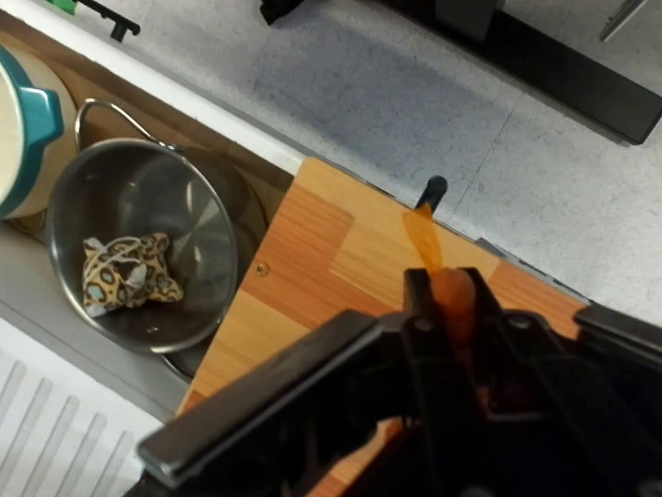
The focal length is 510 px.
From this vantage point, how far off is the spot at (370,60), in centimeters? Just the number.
80.9

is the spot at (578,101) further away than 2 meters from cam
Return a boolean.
false

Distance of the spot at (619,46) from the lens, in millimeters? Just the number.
710

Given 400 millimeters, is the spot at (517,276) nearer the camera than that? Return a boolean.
true

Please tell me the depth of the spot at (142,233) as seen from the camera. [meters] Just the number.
0.378

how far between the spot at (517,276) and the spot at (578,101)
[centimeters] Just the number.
58.9

